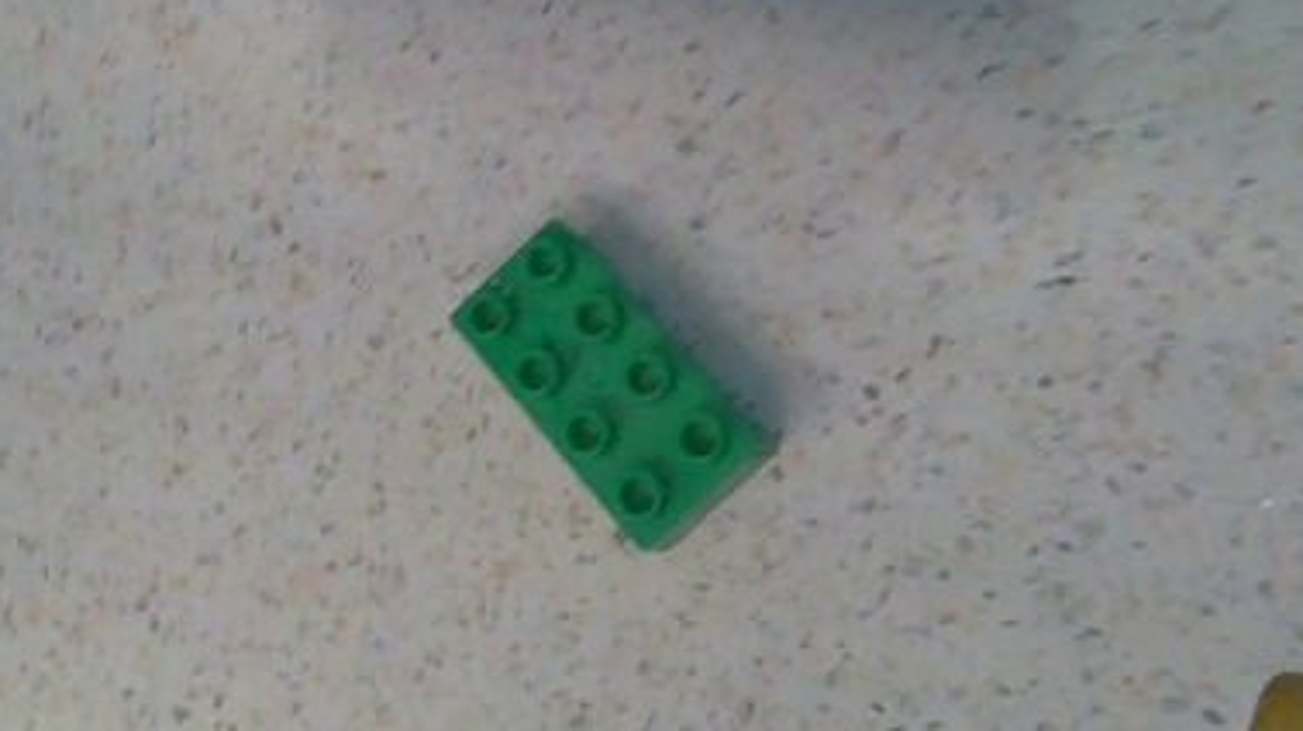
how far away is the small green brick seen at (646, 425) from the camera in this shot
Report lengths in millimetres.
Close to 264 mm.

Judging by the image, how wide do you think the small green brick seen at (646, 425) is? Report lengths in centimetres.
That'd be about 3.1 cm.

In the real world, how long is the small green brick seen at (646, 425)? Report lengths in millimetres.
Roughly 65 mm.

